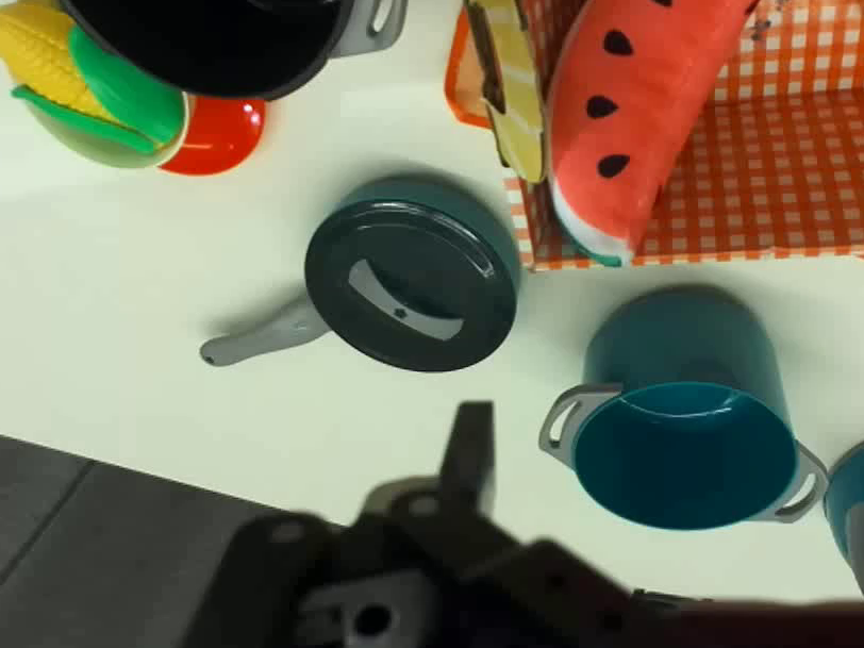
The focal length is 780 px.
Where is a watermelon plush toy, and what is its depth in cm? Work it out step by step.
Pixel: (651, 44)
Endpoints: (566, 40), (700, 108)
Size in the image = √((700 - 566)² + (108 - 40)²) = 150 px
Physical size ≈ 5.4 cm
Depth = focal length · physical size / size in the image = 780 · 5.4 / 150 = 28.1 cm
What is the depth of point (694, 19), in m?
0.262
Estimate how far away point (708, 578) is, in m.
0.611
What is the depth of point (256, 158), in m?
0.399
